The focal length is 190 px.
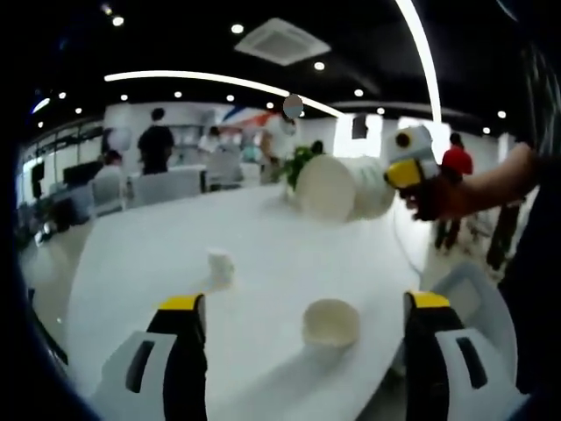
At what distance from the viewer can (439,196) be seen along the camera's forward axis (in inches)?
9.17

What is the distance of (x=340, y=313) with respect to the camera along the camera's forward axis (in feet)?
0.691

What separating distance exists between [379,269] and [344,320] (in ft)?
1.066

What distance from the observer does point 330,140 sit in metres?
5.945

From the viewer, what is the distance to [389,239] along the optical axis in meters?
0.674

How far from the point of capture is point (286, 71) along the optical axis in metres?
3.241

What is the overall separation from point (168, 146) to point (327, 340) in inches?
103.68

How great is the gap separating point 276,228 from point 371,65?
12.174ft

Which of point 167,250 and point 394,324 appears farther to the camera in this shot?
point 167,250

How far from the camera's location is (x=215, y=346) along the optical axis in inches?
8.98

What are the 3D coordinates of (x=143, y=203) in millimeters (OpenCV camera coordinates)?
(-940, -79, 831)

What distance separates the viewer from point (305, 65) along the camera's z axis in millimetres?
2921

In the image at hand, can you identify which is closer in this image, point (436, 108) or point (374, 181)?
point (374, 181)

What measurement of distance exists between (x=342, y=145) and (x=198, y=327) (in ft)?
20.694

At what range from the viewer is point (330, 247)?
1.930ft

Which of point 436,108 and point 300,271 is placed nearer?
point 300,271

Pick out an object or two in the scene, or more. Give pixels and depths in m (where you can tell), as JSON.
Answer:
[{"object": "smaller cup", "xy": [220, 266], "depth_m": 0.354}, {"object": "white table", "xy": [131, 263]}, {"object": "short paper cup", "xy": [330, 322], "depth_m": 0.199}, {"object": "large paper cup", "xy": [337, 187], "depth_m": 0.140}]

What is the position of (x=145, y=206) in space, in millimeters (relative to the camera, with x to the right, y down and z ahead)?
(-912, -57, 823)
